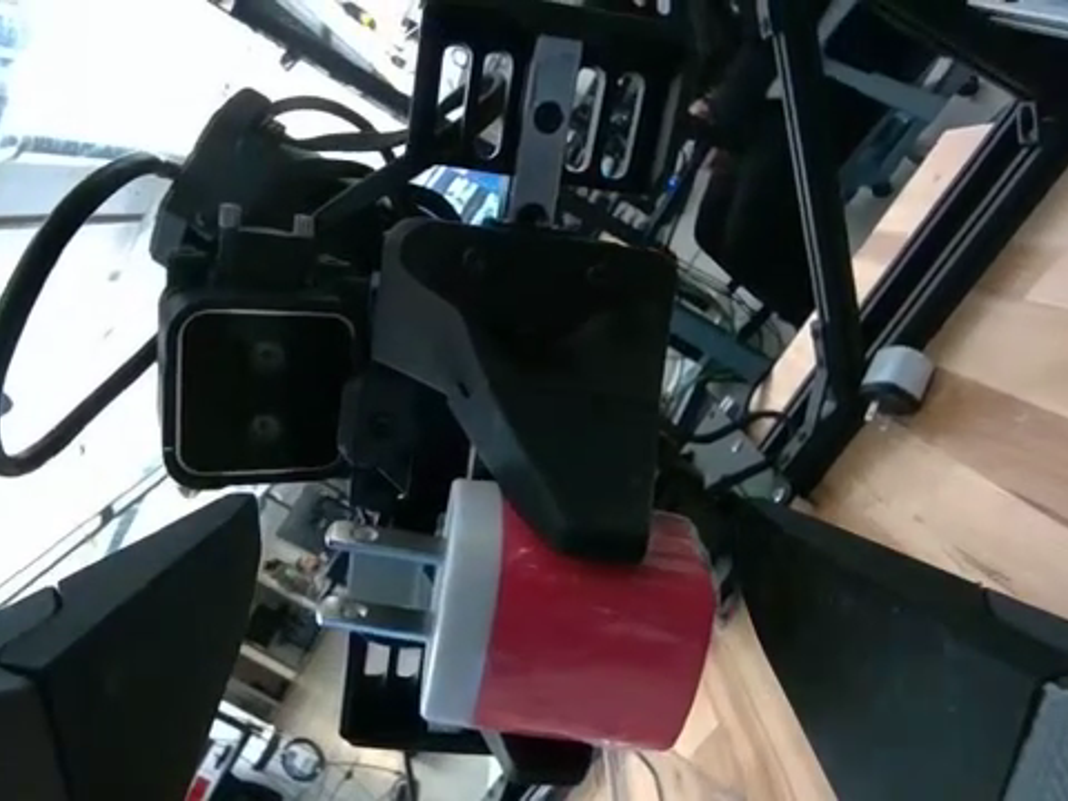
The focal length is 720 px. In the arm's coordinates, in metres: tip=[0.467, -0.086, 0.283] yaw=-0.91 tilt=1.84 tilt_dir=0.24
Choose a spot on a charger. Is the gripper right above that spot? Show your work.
Charger: at (590, 612)
Where the gripper would land: (516, 531)
Error right in the picture ≈ -0.004 m
Error up in the picture ≈ -0.023 m
Picture right, in the arm's axes = (cos(yaw), sin(yaw)) = (cos(-0.91), sin(-0.91)) = (0.614, -0.790)
Picture up, in the arm's axes = (-sin(yaw), cos(yaw)) = (0.790, 0.614)
Move = error right × picture right + error up × picture up = -0.004 × (0.614, -0.790) + (-0.023) × (0.790, 0.614) = (-0.021, -0.011) m
Target = tip + move = (0.467, -0.086) + (-0.021, -0.011) = (0.446, -0.097) m
Distance to move = √((-0.021)² + (-0.011)²) = 0.024 m
Lined up (within 0.02 m)? 0.024 ≥ 0.02, so no
